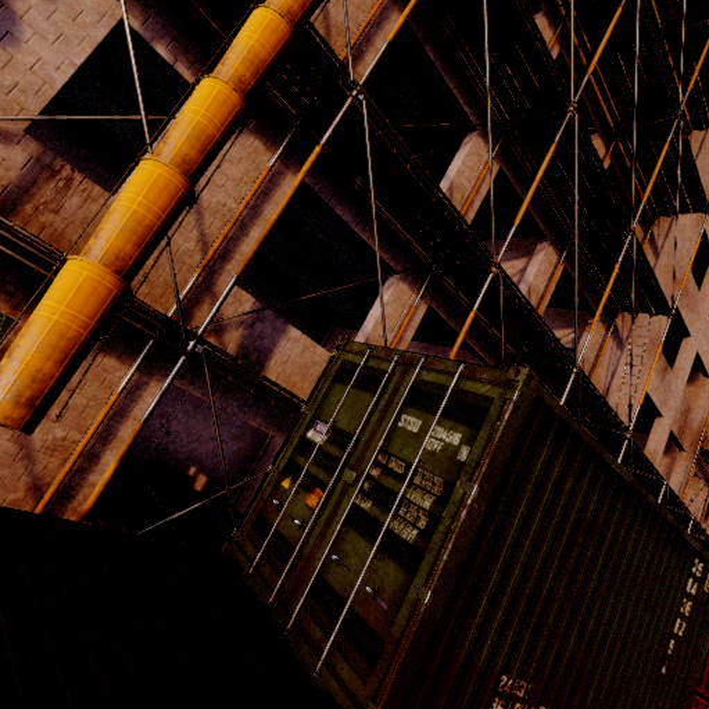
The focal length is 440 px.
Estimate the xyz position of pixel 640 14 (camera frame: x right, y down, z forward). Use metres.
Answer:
(6.83, -8.15, 10.36)

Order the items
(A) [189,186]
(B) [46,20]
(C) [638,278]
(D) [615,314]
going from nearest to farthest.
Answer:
(A) [189,186] → (B) [46,20] → (C) [638,278] → (D) [615,314]

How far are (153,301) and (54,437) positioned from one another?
7.21ft

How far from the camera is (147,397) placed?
6499mm

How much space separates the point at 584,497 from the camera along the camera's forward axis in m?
4.04

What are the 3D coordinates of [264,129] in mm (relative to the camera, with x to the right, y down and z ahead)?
(-1456, -3619, 6905)

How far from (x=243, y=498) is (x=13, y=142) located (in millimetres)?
13676

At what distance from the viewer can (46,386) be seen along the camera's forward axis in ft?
9.29

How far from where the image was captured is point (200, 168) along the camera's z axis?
3.63m

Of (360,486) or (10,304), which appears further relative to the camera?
(10,304)

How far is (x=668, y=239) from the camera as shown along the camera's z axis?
17.1 m

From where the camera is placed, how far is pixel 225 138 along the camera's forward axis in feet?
12.4

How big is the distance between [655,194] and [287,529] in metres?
16.6

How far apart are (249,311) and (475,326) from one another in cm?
598

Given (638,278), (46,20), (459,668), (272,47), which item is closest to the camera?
(459,668)

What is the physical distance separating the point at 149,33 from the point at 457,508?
22.8ft

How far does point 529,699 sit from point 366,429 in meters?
2.55

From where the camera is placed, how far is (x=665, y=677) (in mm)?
5683

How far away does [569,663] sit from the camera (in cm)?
423

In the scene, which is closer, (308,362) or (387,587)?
(387,587)

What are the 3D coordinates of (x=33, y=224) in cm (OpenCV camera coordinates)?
(-399, -163, 533)

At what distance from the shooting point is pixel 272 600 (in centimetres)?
389

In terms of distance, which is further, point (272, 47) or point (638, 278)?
point (638, 278)
